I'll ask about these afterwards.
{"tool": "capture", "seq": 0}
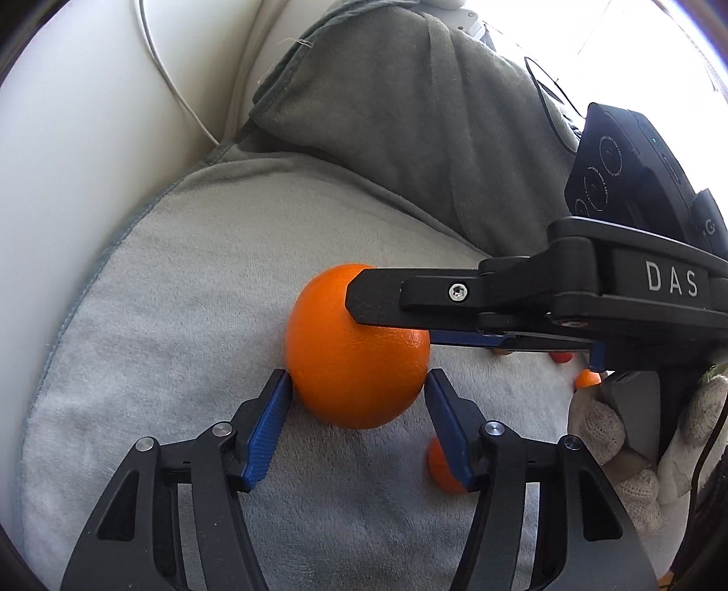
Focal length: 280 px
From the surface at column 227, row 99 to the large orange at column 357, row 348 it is 25.5 centimeters.
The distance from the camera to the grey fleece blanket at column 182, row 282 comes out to 13.3 centimeters.
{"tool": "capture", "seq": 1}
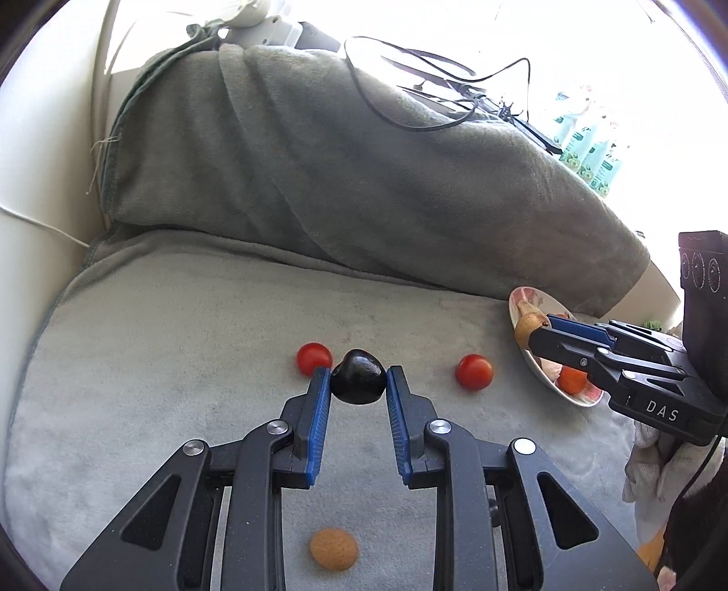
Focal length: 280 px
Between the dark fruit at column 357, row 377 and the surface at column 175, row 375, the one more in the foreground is the dark fruit at column 357, row 377.
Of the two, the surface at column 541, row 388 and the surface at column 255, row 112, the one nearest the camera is the surface at column 255, row 112.
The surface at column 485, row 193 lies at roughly 21.8 centimeters from the camera.
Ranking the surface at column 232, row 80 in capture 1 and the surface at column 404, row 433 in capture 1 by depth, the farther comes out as the surface at column 232, row 80 in capture 1.
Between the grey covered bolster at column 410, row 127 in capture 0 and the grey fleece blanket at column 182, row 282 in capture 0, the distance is 22.3 centimeters.
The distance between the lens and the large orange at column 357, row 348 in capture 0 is 9.4 centimeters.
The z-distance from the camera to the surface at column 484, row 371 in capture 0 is 18.8 centimeters.
